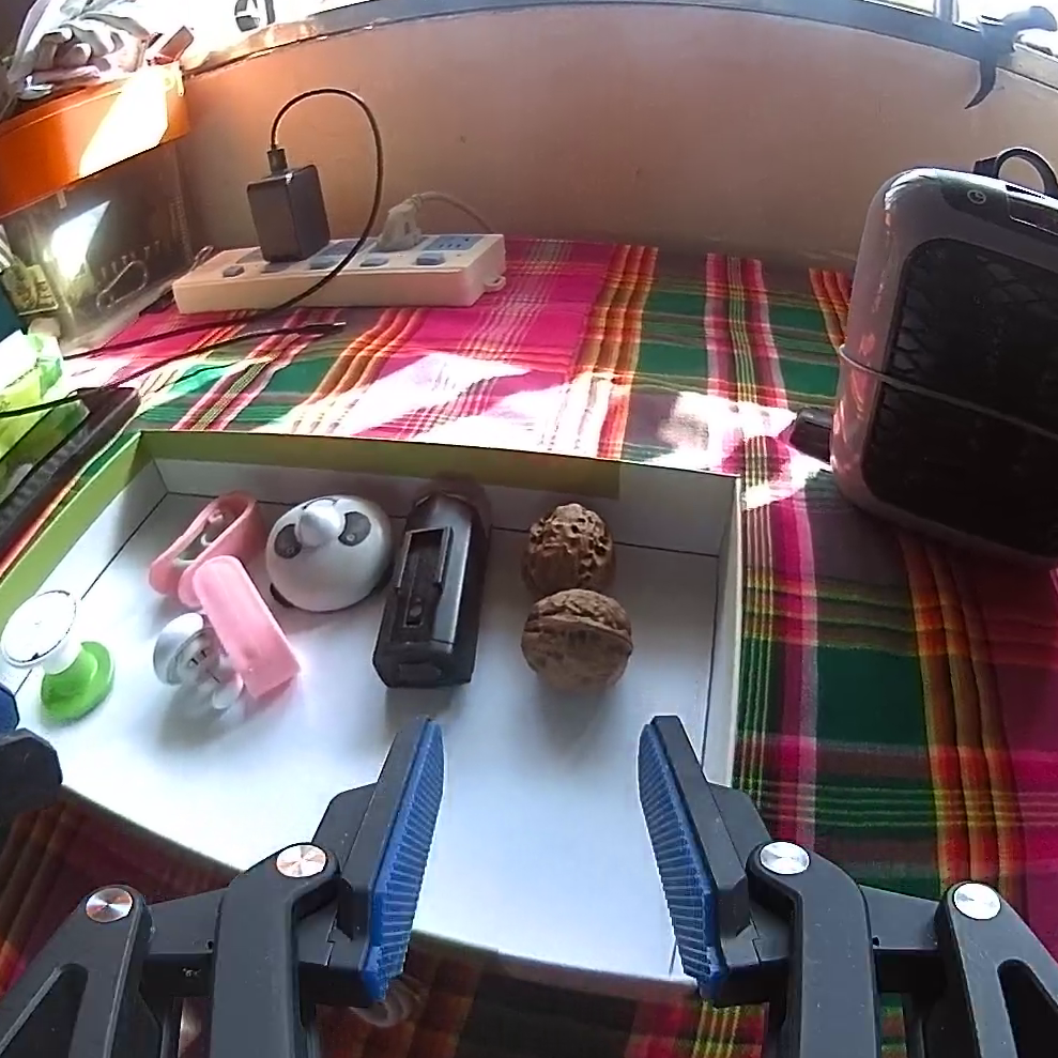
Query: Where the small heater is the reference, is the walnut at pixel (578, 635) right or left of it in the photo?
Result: left
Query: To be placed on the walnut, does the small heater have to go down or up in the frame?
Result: down
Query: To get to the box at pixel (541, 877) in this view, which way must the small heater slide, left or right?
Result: left
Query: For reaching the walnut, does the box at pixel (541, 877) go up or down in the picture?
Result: up
